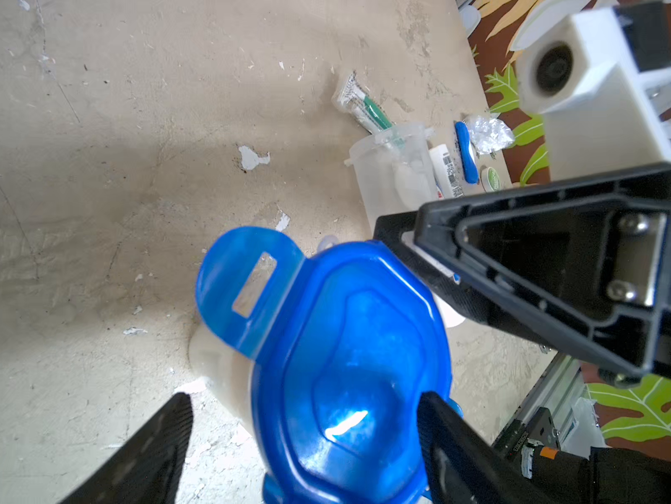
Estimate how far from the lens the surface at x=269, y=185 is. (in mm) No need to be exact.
252 millimetres.
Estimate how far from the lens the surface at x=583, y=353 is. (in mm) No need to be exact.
105 millimetres.
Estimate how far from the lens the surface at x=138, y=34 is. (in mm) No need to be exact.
203 millimetres.
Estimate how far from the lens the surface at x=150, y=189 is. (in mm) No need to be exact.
191 millimetres.
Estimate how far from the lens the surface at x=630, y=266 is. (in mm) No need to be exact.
104 millimetres.
